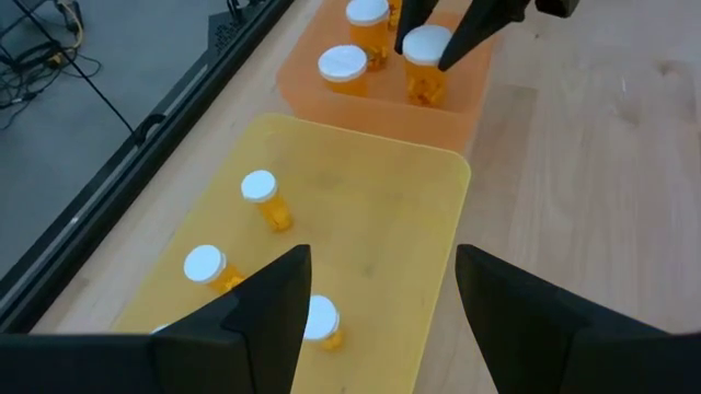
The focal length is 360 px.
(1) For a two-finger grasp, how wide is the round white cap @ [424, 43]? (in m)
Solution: Around 0.037 metres
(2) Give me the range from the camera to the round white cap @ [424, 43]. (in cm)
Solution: Around 31.4 centimetres
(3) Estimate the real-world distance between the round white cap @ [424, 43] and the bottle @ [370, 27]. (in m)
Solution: Around 0.077 metres
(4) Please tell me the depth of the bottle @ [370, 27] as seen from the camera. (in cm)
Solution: Around 36.3 centimetres
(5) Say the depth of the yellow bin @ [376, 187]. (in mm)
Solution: Around 325 millimetres
